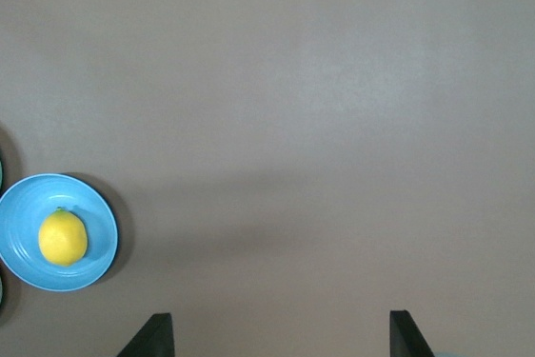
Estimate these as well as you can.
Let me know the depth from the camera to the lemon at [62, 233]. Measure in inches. approx. 21.8 in
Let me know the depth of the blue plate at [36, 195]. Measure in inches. approx. 23.3 in
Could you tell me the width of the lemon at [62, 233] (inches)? approx. 3.0 in
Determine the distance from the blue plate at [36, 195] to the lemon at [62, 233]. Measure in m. approx. 0.095 m
